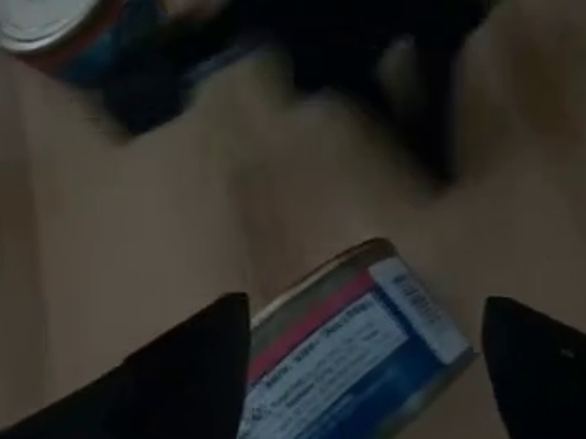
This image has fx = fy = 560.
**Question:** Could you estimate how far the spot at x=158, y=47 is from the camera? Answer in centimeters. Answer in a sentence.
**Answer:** From the viewpoint of this photo, the spot at x=158, y=47 is 17.4 centimeters away.

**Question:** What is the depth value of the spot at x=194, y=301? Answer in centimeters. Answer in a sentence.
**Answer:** The z-distance from the camera to the spot at x=194, y=301 is 24.8 centimeters.

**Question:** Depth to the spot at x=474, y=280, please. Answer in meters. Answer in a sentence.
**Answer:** In this image, the depth of the spot at x=474, y=280 is roughly 0.206 meters.

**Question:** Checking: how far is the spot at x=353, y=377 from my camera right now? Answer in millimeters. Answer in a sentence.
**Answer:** The distance from the camera to the spot at x=353, y=377 is 138 millimeters.

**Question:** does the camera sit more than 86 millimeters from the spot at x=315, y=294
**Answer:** yes

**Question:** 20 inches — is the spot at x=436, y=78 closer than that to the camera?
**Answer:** yes

